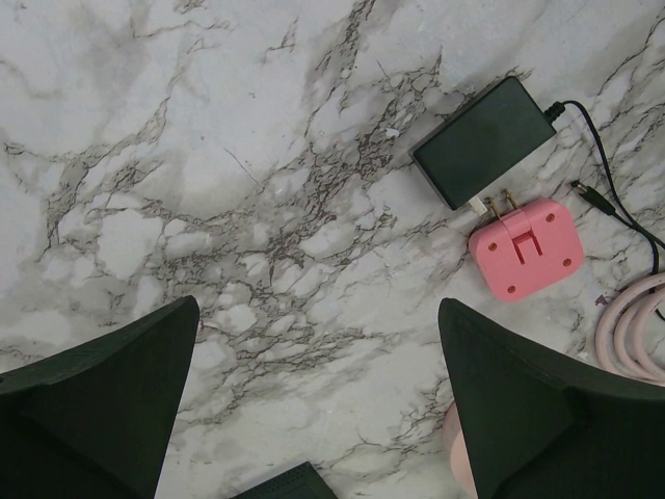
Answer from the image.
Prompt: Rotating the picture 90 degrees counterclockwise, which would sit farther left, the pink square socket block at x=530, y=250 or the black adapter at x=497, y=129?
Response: the black adapter

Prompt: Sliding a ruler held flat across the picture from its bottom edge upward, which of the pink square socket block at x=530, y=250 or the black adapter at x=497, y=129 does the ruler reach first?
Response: the pink square socket block

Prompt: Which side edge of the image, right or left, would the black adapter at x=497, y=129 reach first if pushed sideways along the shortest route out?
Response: right

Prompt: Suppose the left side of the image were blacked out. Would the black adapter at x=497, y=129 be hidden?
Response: no

